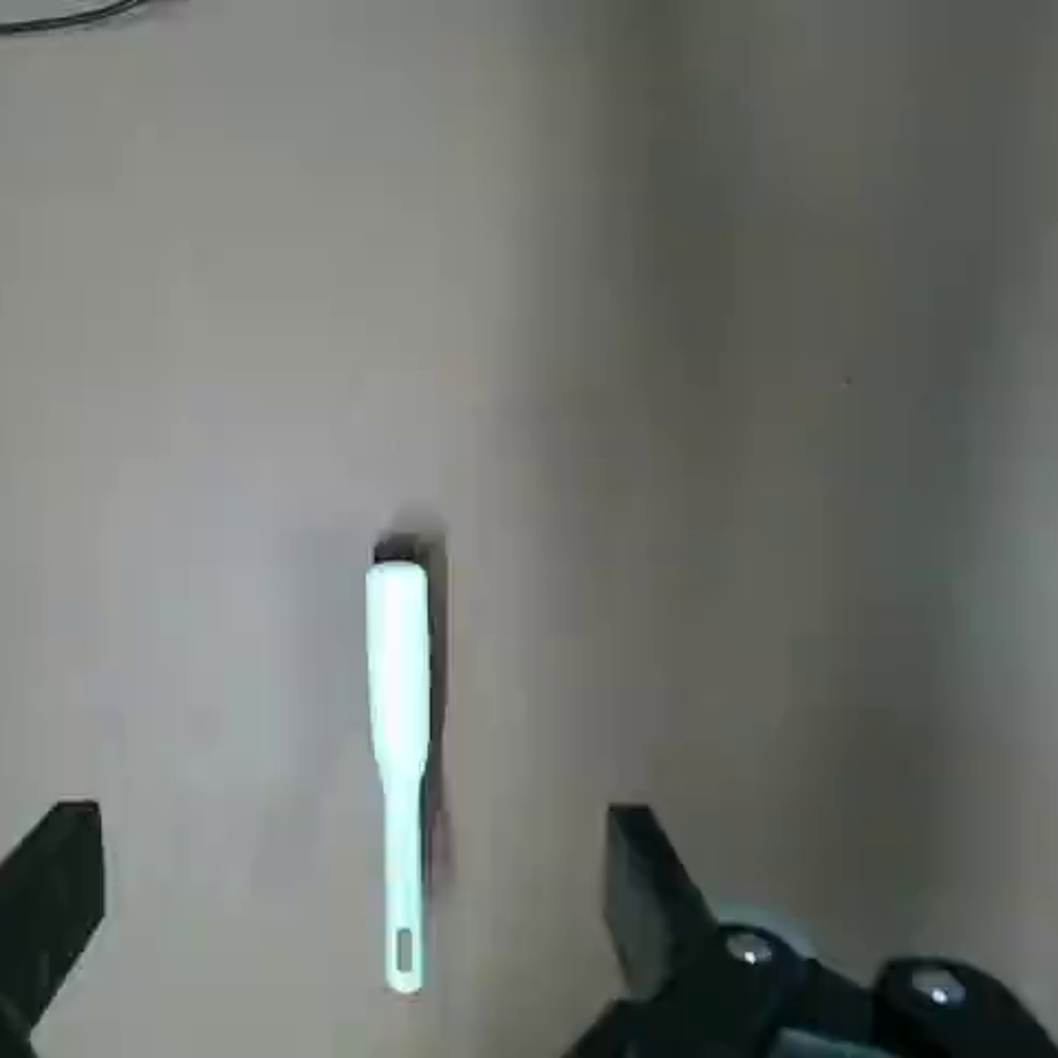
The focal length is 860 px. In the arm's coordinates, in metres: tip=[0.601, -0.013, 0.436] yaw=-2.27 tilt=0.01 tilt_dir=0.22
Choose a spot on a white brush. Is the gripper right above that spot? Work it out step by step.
White brush: pixel (397, 622)
Where the gripper would land: (409, 539)
Gap right in the image ~ -0.007 m
Gap up in the image ~ -0.048 m
Image right, in the arm's axes = (cos(yaw), sin(yaw)) = (cos(-2.27), sin(-2.27)) = (-0.644, -0.765)
Image up, in the arm's axes = (-sin(yaw), cos(yaw)) = (0.765, -0.644)
Move = gap right * image right + gap up * image up = -0.007 * (-0.644, -0.765) + (-0.048) * (0.765, -0.644) = (-0.032, 0.036) m
New position = tip + move = (0.601, -0.013) + (-0.032, 0.036) = (0.569, 0.023) m
Distance to move = sqrt((-0.032)**2 + 0.036**2) = 0.048 m
Lined up (within 0.02 m)? 0.048 >= 0.02, so no
